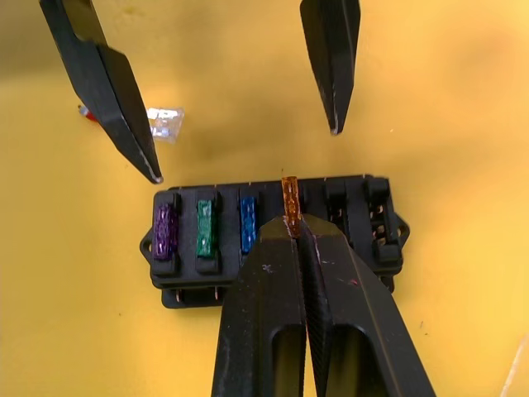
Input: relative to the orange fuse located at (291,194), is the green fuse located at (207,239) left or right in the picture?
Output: left
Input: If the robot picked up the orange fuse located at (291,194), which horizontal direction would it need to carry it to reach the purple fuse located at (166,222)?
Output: left
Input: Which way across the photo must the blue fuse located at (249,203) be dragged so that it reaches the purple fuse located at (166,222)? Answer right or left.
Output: left
